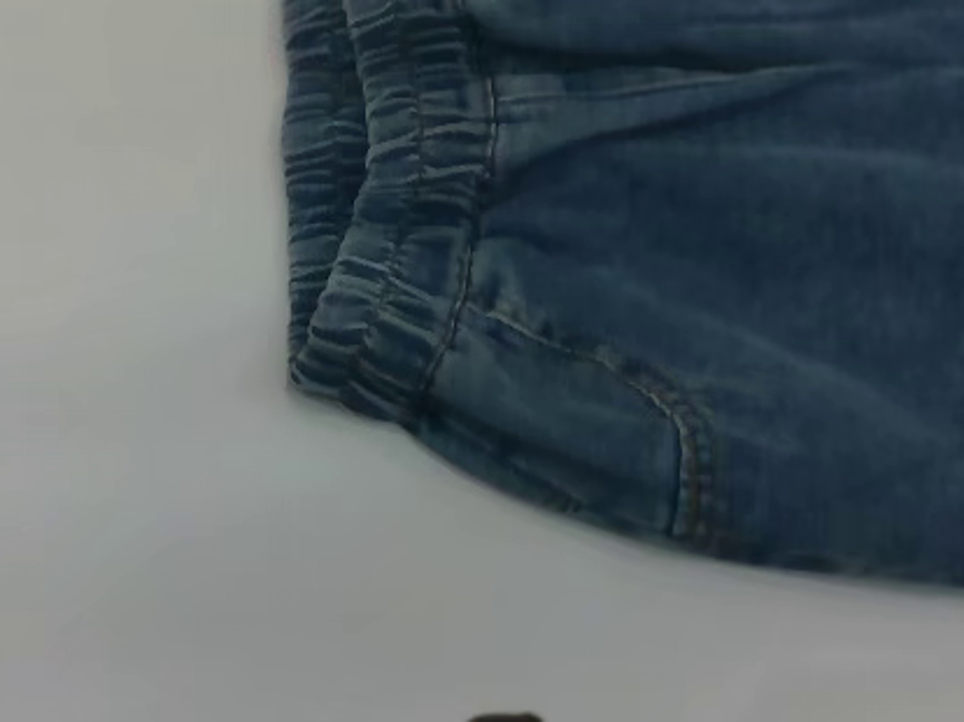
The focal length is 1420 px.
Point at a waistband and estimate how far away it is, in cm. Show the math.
Location: (392, 91)
Opposite edges: (287, 169), (490, 167)
Size in the image = √((490 − 287)² + (169 − 167)²) = 203 px
Actual size ≈ 7.1 cm
Depth = focal length × actual size ÷ size in the image = 1420 × 7.1 ÷ 203 = 49.7 cm
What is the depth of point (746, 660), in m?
0.419
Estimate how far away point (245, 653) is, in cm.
41.7
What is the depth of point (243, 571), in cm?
43.2
